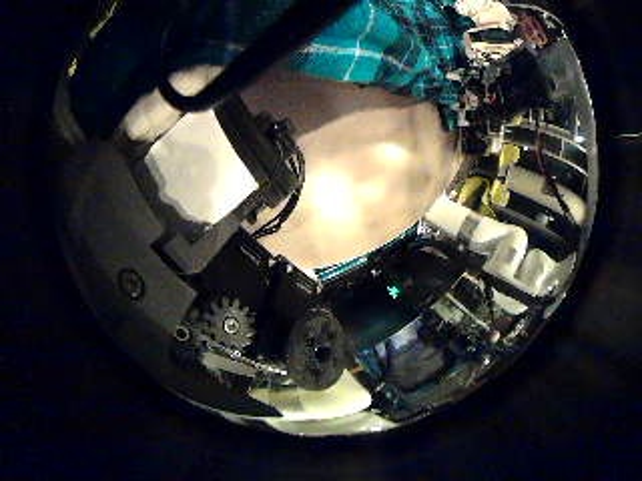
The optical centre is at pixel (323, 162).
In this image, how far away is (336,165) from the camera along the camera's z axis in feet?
0.593

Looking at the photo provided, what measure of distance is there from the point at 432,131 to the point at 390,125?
11.0 centimetres

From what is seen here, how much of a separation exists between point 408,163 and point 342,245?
168mm

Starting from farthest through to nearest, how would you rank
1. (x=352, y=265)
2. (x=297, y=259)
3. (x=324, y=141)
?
(x=352, y=265) > (x=297, y=259) > (x=324, y=141)

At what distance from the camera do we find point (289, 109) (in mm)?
148

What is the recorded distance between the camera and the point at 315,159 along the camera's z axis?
17.0 cm

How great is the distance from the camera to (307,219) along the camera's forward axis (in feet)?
0.610

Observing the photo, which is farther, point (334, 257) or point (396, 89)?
point (334, 257)

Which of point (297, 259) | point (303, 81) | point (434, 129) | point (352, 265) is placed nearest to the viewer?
point (303, 81)

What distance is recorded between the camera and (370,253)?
1.127 ft

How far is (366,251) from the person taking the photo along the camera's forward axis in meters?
0.245

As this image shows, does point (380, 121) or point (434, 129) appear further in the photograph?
point (434, 129)

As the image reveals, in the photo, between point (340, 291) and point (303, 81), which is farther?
point (340, 291)

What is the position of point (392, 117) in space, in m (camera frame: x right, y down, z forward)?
(0.095, -0.062, 0.194)

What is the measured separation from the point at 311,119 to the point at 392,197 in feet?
0.581

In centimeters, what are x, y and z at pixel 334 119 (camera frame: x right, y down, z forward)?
(1.2, -4.8, 16.6)

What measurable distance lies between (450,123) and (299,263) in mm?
368

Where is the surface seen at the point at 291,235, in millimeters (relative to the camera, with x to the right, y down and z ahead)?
(-41, 95, 184)

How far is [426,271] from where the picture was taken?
0.984ft

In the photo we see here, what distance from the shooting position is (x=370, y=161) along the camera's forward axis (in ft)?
0.647

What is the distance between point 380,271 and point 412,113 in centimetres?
37.9

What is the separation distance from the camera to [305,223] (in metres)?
0.186

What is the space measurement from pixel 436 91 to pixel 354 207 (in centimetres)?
23.5
